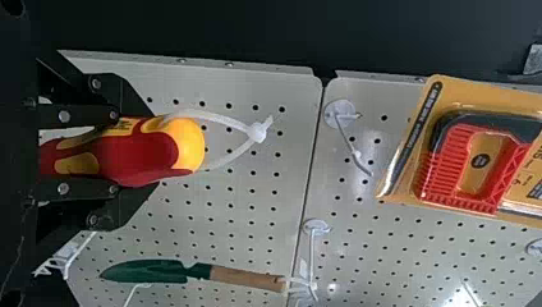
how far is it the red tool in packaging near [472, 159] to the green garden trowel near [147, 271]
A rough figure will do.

35 cm

